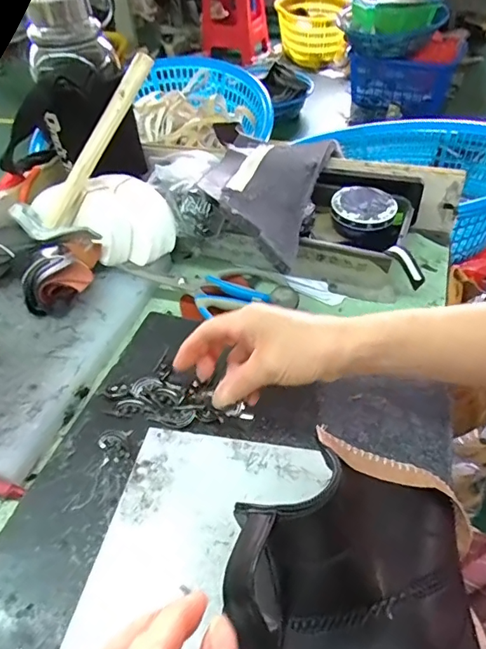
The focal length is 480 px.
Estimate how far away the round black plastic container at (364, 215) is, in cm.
56.3
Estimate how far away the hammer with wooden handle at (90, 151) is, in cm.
55.2
